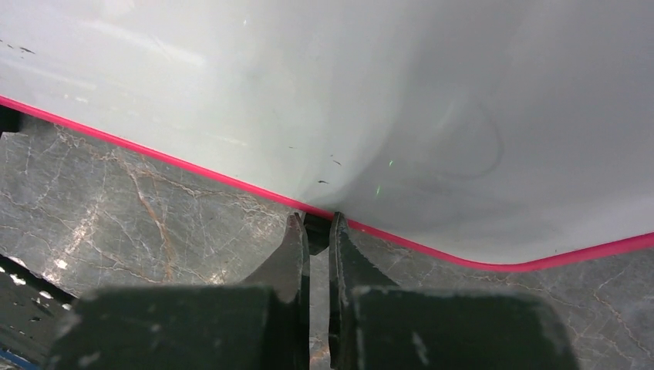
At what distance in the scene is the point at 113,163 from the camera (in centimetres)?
16.9

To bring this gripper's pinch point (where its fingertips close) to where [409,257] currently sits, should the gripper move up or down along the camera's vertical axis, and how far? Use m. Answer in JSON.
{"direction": "down", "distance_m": 0.022}

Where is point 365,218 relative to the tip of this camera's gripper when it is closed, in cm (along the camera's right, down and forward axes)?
(2.2, -0.1, 1.8)

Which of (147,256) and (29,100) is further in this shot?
(147,256)

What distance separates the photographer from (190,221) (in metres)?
0.179

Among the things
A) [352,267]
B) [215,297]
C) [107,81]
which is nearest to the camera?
[215,297]

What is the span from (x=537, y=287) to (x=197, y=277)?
0.194 metres

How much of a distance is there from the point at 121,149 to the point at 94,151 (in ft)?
0.048

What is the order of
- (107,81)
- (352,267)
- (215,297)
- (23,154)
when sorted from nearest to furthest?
(215,297) < (352,267) < (107,81) < (23,154)

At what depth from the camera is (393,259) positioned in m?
0.184

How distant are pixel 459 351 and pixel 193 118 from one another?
0.458ft

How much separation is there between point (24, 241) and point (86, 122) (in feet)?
0.295

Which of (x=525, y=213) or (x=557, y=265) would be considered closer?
(x=525, y=213)

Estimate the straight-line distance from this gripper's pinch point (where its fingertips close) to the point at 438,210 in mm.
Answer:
55

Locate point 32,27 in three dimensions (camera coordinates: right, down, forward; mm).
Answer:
(-114, -62, 129)

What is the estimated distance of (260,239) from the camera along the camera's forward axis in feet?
0.597

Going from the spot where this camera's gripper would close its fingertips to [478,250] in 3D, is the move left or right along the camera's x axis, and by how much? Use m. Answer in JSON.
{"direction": "right", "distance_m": 0.080}

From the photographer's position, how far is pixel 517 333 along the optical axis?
31mm

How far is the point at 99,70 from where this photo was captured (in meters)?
0.136

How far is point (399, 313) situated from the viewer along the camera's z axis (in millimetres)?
32

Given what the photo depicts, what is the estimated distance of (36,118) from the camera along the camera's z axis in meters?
0.162

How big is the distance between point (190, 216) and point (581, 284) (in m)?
0.220

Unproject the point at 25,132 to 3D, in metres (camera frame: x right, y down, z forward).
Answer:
(-0.149, -0.027, 0.165)

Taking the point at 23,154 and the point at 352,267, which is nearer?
the point at 352,267

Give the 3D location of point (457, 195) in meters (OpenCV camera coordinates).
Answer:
(0.058, 0.004, 0.146)

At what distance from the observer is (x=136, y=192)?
174 mm

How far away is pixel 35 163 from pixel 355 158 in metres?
0.164
